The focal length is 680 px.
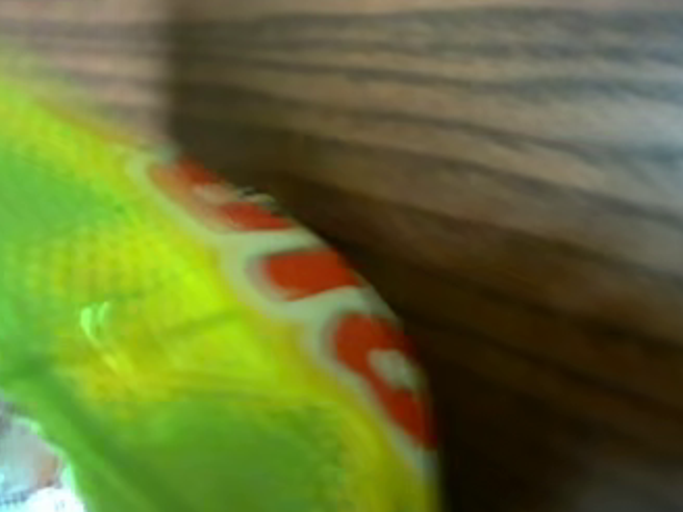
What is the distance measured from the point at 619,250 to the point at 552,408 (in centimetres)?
2.4

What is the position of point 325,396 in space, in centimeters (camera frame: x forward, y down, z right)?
(8.1, 1.7, -0.2)

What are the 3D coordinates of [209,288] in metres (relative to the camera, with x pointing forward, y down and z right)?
(0.086, 0.004, -0.017)

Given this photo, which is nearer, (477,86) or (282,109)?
(477,86)

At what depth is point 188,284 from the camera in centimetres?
8.5

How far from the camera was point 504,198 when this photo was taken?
0.087m

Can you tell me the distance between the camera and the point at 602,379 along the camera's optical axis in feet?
0.276

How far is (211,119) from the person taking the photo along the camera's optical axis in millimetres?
119

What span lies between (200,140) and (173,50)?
0.66 inches

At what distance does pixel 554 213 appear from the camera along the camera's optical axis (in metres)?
0.083

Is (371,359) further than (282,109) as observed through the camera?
No

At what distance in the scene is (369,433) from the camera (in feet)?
0.263

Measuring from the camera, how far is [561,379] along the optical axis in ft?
0.287

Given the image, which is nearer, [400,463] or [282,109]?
[400,463]

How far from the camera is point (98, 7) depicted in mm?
132

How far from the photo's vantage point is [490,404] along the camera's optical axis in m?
0.095

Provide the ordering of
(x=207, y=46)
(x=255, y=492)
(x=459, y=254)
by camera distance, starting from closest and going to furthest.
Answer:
(x=255, y=492), (x=459, y=254), (x=207, y=46)

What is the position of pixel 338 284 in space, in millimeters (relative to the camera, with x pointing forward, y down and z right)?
(93, 4, 0)

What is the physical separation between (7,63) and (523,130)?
134 mm

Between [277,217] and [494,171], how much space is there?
32mm

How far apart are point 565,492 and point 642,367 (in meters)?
0.022

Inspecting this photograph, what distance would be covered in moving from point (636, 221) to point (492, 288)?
0.82 inches

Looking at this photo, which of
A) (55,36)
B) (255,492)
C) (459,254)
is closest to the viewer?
(255,492)
